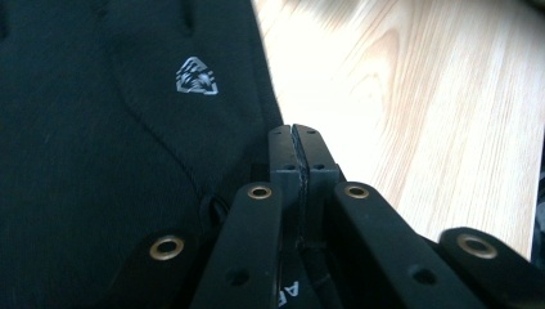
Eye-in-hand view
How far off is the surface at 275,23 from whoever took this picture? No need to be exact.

0.14 m

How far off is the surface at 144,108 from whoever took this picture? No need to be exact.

0.10 m

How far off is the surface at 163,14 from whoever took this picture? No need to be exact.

0.11 m

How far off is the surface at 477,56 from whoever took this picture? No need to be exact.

0.18 m

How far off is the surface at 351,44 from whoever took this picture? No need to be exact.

0.15 m

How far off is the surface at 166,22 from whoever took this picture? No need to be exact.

0.11 m

